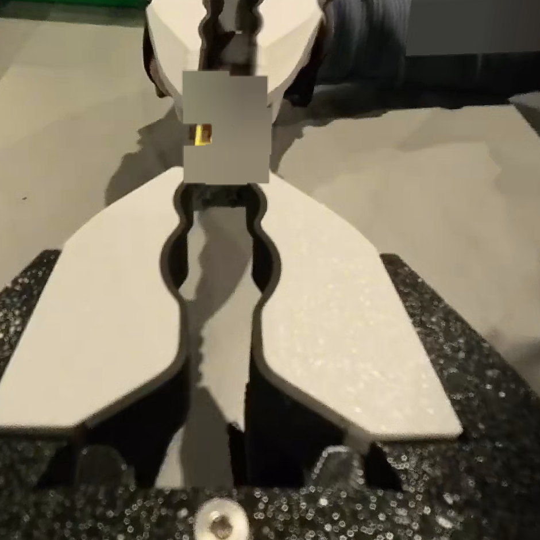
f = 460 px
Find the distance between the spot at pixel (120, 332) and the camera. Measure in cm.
7.7 centimeters
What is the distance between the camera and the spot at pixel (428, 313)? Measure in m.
0.087 meters
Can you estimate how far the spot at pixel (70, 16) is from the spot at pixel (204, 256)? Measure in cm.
34.2 centimeters
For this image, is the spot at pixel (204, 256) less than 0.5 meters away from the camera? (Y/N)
Y
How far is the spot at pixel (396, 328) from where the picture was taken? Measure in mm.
84 millimeters
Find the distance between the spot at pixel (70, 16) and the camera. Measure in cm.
40.7 centimeters
